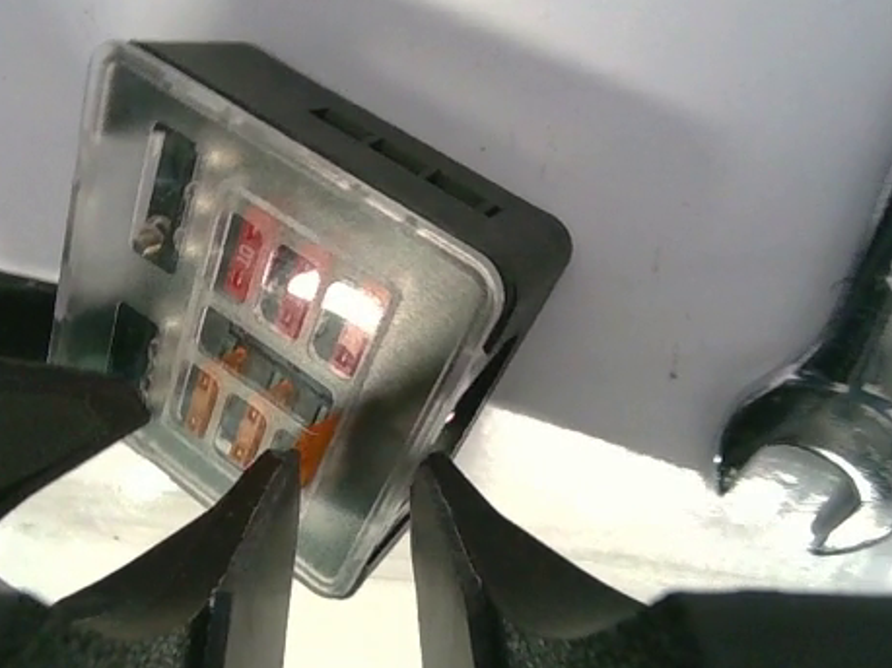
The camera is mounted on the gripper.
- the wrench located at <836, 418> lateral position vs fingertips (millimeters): right by 84
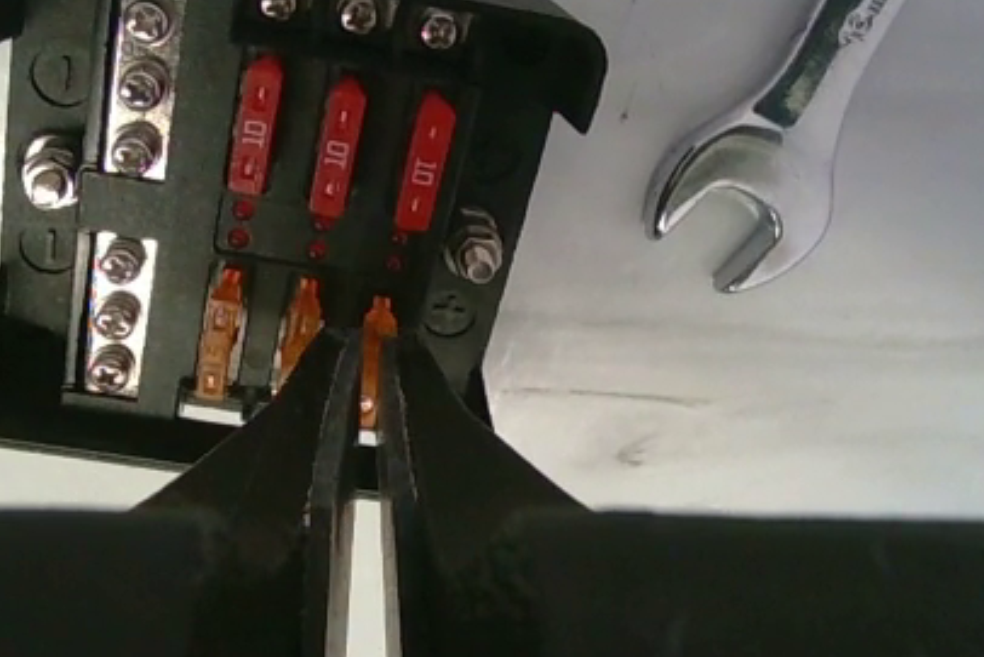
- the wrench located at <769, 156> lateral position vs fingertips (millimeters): right by 75
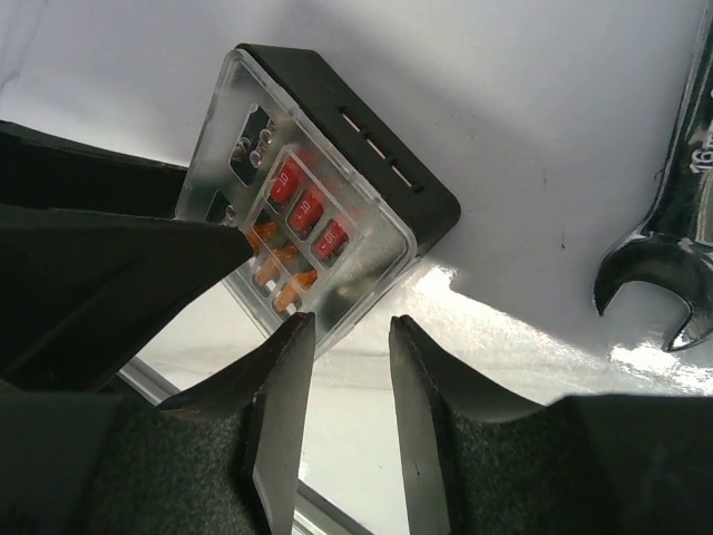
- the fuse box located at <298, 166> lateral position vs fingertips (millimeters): left by 14
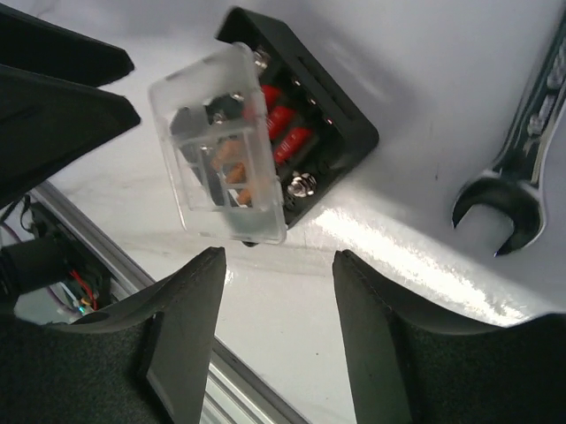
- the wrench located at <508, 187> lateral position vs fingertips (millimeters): right by 92
